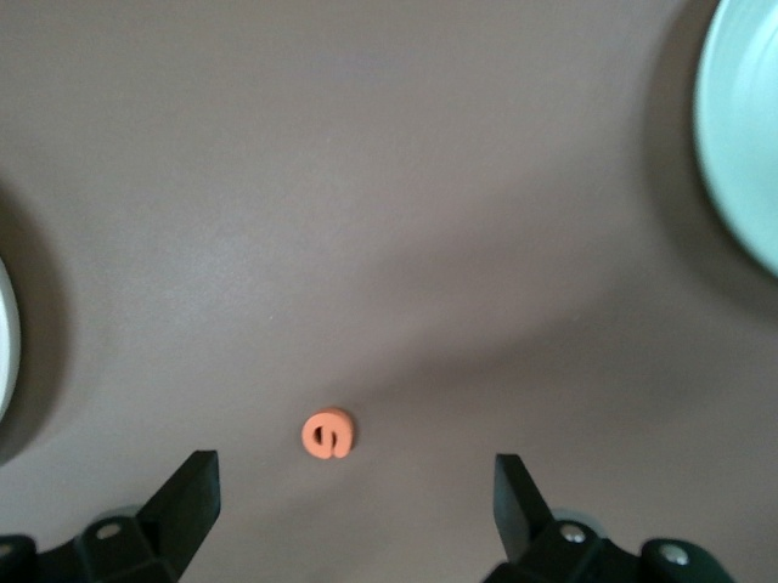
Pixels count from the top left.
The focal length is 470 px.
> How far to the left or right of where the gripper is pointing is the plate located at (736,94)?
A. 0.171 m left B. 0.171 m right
B
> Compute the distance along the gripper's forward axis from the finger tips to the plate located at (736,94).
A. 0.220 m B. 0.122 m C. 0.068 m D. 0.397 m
C
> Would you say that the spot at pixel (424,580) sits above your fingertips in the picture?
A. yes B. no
B
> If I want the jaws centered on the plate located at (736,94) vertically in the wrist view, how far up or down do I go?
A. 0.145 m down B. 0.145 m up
B
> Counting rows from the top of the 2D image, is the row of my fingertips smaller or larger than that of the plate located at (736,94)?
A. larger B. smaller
A
